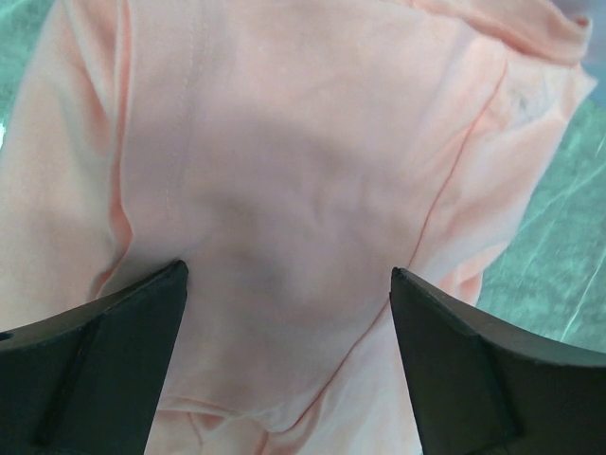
Query: How far should the end effector advance along its axis to be level with the cloth at x=297, y=147? No need to be exact.
Result: Roughly 48 millimeters
Query: The cloth at x=297, y=147, left or right of the fingertips, and how much? No need to be exact.
Result: Right: 4 millimeters
